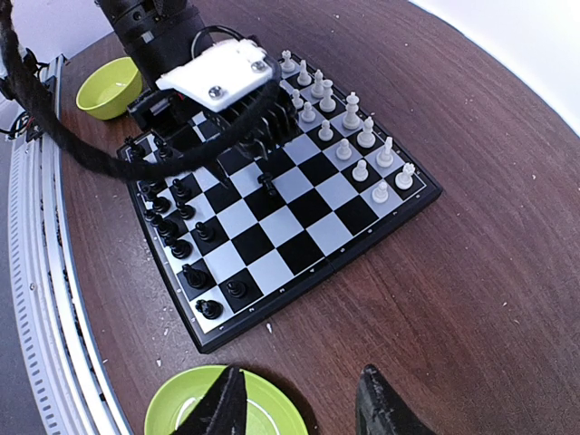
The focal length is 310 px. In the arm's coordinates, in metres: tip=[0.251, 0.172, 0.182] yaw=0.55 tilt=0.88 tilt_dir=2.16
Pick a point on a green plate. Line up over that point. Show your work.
Green plate: at (273, 416)
Spot straight below the gripper: (310, 367)
Offset right in the image ≈ -0.034 m
Offset up in the image ≈ -0.045 m
Image right, in the arm's axes = (cos(yaw), sin(yaw)) = (cos(0.55), sin(0.55)) = (0.853, 0.523)
Image up, in the arm's axes = (-sin(yaw), cos(yaw)) = (-0.523, 0.853)
Move = offset right × image right + offset up × image up = -0.034 × (0.853, 0.523) + (-0.045) × (-0.523, 0.853) = (-0.005, -0.056) m
Target = tip + move = (0.251, 0.172) + (-0.005, -0.056) = (0.246, 0.116) m
Length of the move = √((-0.005)² + (-0.056)²) = 0.056 m
Lined up before the move (within 0.02 m)? 0.056 ≥ 0.02, so no
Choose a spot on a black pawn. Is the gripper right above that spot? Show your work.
Black pawn: at (210, 308)
Spot straight below the gripper: (310, 367)
Offset right in the image ≈ -0.085 m
Offset up in the image ≈ 0.050 m
Image right, in the arm's axes = (cos(yaw), sin(yaw)) = (cos(0.55), sin(0.55)) = (0.853, 0.523)
Image up, in the arm's axes = (-sin(yaw), cos(yaw)) = (-0.523, 0.853)
Move = offset right × image right + offset up × image up = -0.085 × (0.853, 0.523) + 0.050 × (-0.523, 0.853) = (-0.099, -0.002) m
Target = tip + move = (0.251, 0.172) + (-0.099, -0.002) = (0.152, 0.170) m
Length of the move = √((-0.099)² + (-0.002)²) = 0.099 m
Lined up (within 0.02 m)? 0.099 ≥ 0.02, so no
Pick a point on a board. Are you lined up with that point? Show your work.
Board: at (278, 245)
Spot straight below the gripper: (310, 367)
Offset right in the image ≈ -0.027 m
Offset up in the image ≈ 0.109 m
Image right, in the arm's axes = (cos(yaw), sin(yaw)) = (cos(0.55), sin(0.55)) = (0.853, 0.523)
Image up, in the arm's axes = (-sin(yaw), cos(yaw)) = (-0.523, 0.853)
Move = offset right × image right + offset up × image up = -0.027 × (0.853, 0.523) + 0.109 × (-0.523, 0.853) = (-0.080, 0.079) m
Target = tip + move = (0.251, 0.172) + (-0.080, 0.079) = (0.171, 0.251) m
Length of the move = √((-0.080)² + 0.079²) = 0.112 m
Lined up (within 0.02 m)? 0.112 ≥ 0.02, so no
